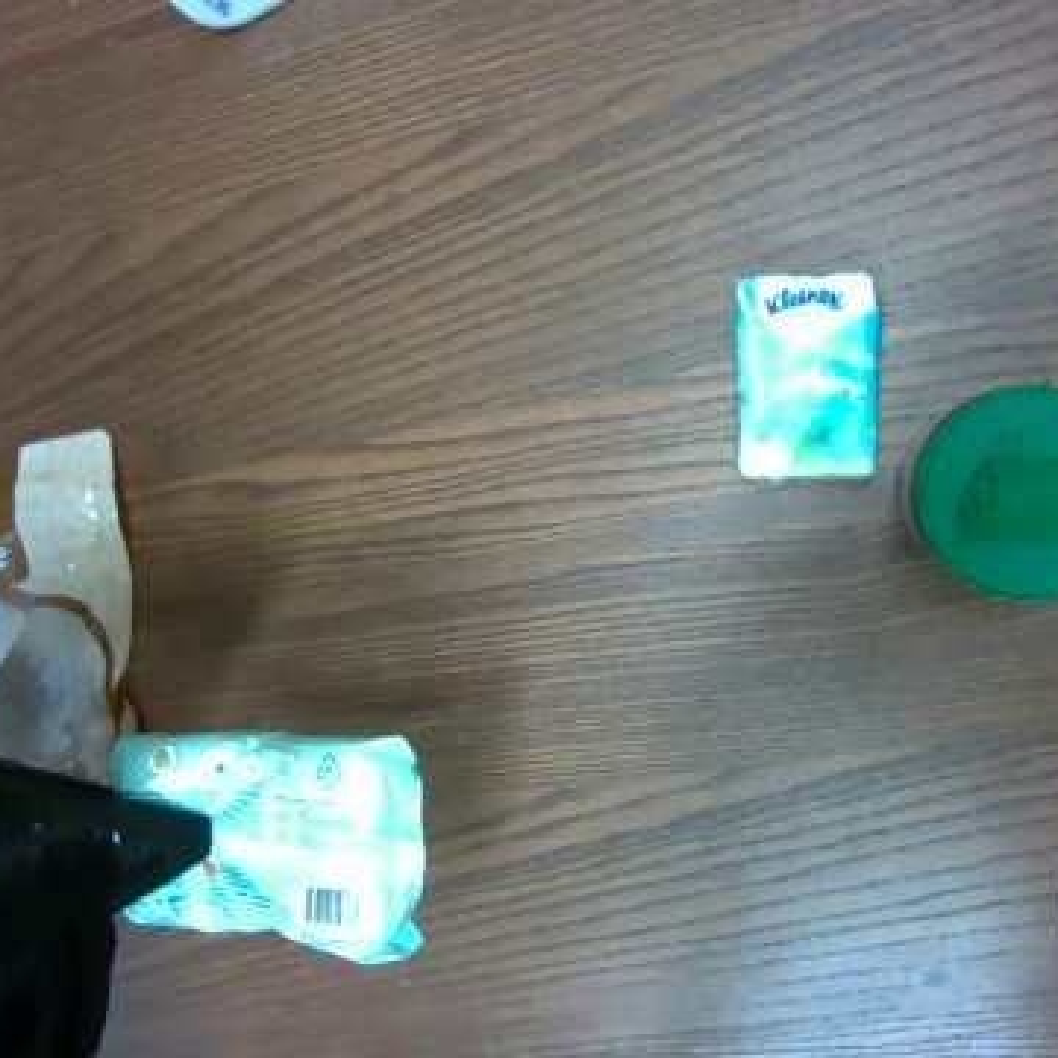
A cursor meant for the green-lidded jar was placed on the Kleenex packet at (809, 324) by mistake. Which direction, as seen in this photo, corrects it: left or right?
right

After a 180-degree roll of the camera about its lens axis, is the Kleenex packet at (809, 324) pictured to the right or left of the green-lidded jar?
right

